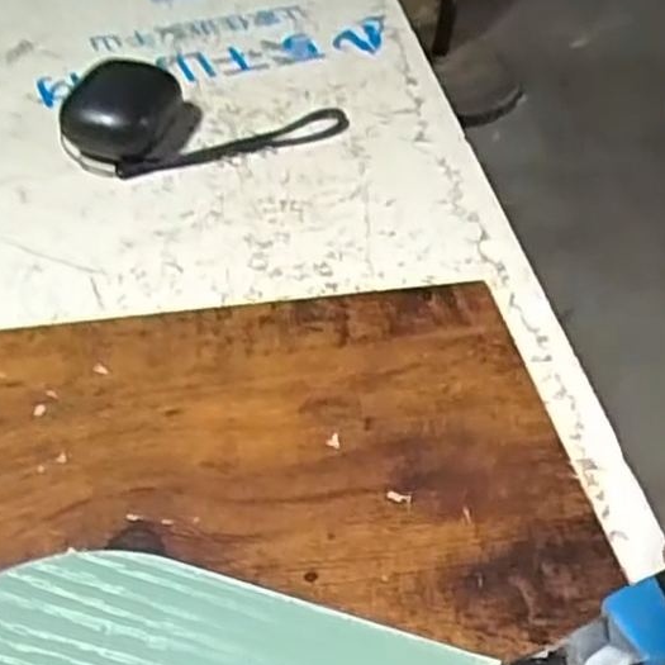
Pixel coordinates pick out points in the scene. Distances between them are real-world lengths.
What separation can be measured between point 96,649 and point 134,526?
51 mm

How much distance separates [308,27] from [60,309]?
0.267m

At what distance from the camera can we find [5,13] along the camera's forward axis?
515 millimetres

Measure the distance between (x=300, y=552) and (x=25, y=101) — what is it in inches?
11.71

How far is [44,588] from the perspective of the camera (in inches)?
10.12

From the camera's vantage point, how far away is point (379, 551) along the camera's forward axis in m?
0.290

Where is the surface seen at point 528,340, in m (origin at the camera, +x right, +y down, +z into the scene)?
(0.083, 0.003, 0.366)

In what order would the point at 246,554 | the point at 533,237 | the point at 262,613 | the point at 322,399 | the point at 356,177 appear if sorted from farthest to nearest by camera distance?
the point at 533,237, the point at 356,177, the point at 322,399, the point at 246,554, the point at 262,613

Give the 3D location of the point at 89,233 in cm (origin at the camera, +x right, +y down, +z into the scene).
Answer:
(-11.0, -4.5, 39.0)

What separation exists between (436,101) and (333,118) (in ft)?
0.208

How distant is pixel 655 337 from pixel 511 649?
1.491 metres

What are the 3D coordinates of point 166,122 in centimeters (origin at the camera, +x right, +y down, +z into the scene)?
(-8.3, -10.5, 43.5)

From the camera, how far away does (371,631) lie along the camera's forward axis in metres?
0.256

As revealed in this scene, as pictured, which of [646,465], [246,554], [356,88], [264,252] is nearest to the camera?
[246,554]

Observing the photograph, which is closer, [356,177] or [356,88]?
[356,177]

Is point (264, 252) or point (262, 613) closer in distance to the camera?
point (262, 613)

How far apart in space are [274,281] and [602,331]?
1401 mm

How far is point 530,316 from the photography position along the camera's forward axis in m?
0.375

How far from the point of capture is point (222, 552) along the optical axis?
28.5cm

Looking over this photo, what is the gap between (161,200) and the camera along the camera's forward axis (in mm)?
410

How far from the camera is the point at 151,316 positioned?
0.355m

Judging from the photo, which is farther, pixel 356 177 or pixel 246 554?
pixel 356 177

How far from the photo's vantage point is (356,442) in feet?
1.051
